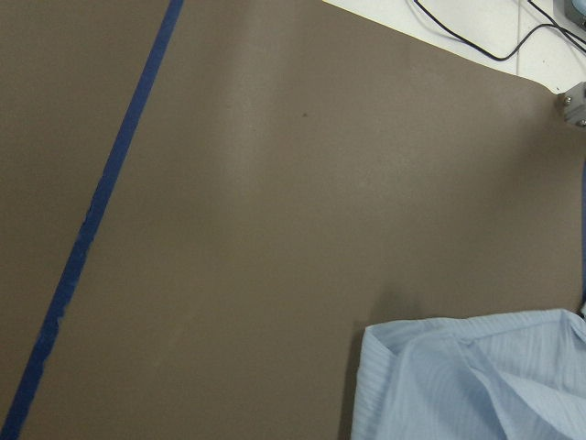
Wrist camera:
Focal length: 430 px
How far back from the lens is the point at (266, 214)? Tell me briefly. Seen from the camera, the point at (266, 214) lies at a depth of 30.9 cm.
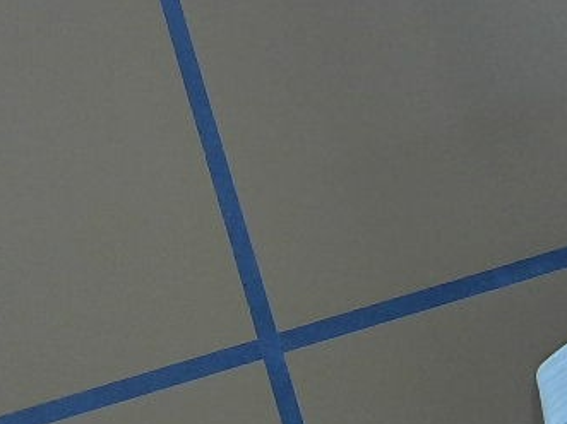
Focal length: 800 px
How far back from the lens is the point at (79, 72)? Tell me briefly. Seen from the camera, the point at (79, 72) lies at a depth of 41.4 cm.
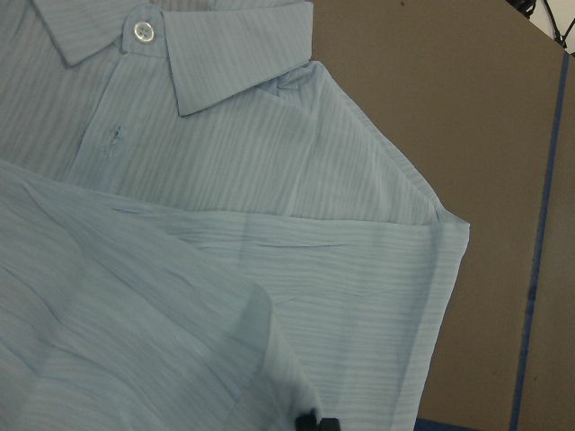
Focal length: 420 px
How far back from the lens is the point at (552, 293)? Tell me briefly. Seen from the camera, the point at (552, 293) lies at a depth of 40.4 cm.
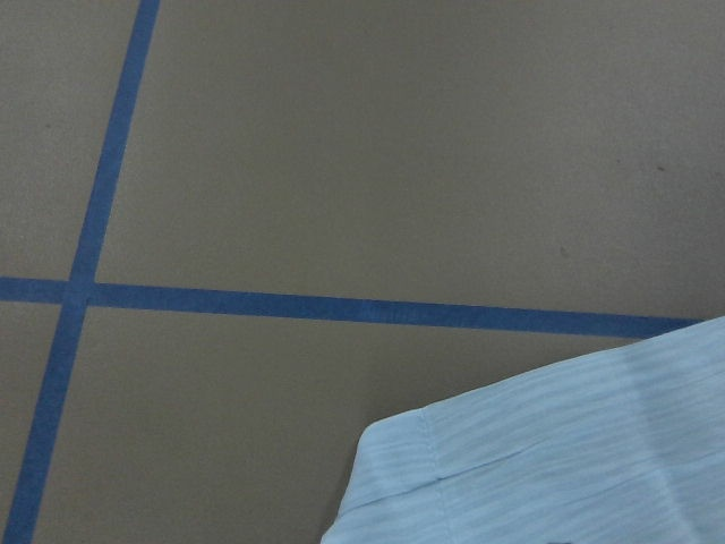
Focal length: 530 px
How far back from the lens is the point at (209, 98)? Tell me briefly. Seen from the camera, the point at (209, 98) lies at a depth of 25.2 cm.
